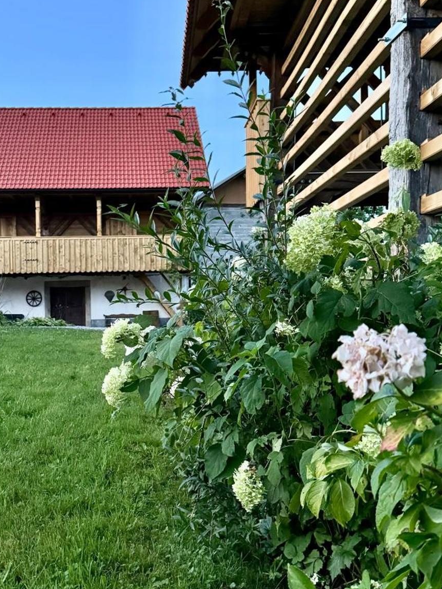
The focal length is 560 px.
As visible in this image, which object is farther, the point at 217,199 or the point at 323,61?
the point at 323,61

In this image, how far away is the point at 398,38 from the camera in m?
3.05

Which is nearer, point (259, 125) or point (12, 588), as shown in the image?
point (12, 588)

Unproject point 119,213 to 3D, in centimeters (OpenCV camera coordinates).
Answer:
(-33, -26, 180)

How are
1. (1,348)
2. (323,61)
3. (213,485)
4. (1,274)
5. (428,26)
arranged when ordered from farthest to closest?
(1,274) → (1,348) → (323,61) → (428,26) → (213,485)

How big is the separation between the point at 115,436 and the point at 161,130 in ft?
58.7

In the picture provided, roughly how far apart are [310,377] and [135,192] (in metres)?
16.4

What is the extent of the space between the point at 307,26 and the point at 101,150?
14.5 meters

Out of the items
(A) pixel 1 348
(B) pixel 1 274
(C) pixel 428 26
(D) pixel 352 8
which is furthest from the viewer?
(B) pixel 1 274

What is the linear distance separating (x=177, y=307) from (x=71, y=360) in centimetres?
461

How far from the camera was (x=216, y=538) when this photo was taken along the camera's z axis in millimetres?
2096

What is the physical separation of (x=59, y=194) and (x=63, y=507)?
16.0 metres

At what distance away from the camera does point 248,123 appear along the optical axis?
6.71 ft

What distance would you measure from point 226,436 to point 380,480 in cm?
75

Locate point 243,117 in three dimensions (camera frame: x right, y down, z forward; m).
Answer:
(0.07, -0.57, 1.84)

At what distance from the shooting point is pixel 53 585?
5.69ft

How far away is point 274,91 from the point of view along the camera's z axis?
6.34m

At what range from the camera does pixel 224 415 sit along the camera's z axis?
5.97 feet

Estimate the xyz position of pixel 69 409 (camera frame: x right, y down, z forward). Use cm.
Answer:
(-113, 85, 407)

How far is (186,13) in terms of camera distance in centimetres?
543

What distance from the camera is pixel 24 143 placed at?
1857 cm

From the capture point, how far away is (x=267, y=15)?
588cm

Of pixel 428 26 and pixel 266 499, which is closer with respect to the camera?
pixel 266 499
